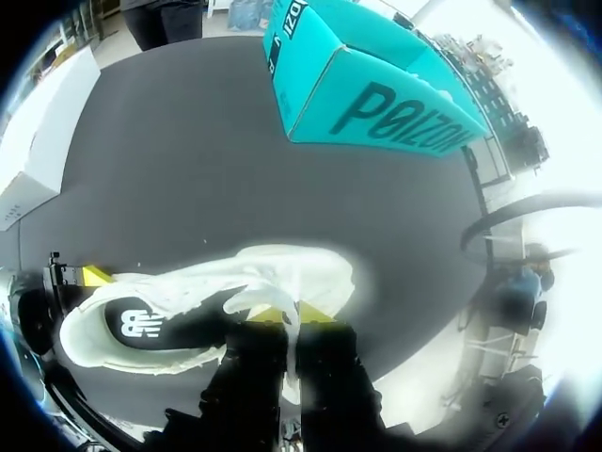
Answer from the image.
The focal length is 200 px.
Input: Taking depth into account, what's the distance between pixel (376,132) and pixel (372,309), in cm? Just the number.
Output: 25.5
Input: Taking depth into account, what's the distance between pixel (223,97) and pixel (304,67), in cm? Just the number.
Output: 14.1
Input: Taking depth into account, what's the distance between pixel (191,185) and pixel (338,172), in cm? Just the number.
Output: 19.3
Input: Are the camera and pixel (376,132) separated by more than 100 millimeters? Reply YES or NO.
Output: YES
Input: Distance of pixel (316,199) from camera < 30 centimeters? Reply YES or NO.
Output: YES
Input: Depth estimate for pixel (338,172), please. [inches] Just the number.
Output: 10.5
